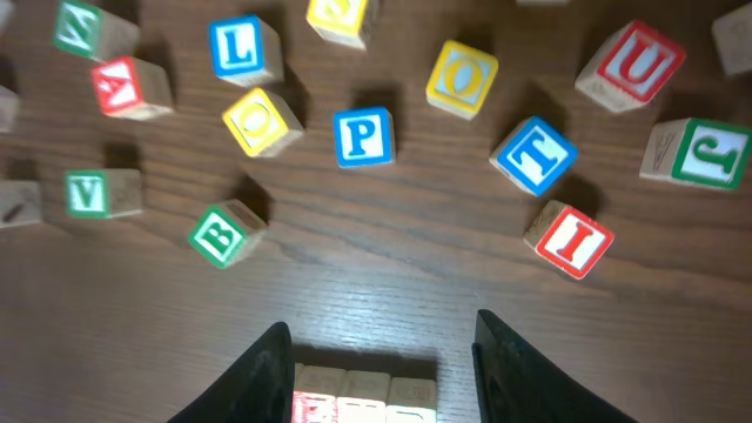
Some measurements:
Suppose a detector swapped the horizontal pixel positions of the light-wood cube seen at column 19, row 192 and the yellow cube seen at column 341, row 18, with x growing rightward. Would the x-value it gives the light-wood cube seen at column 19, row 192 be too large or too small? Answer in JSON.
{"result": "too large"}

If the image were flipped left-to-right, on which side of the light-wood cube seen at column 19, row 192 would the yellow cube seen at column 341, row 18 be, right or left? Answer in JSON.
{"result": "left"}

When handing tools across in bottom-to-top image order, which of the yellow-faced cube seen at column 262, row 122 or the light-wood cube seen at column 19, row 192 passes over last? Answer in JSON.
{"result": "the yellow-faced cube"}

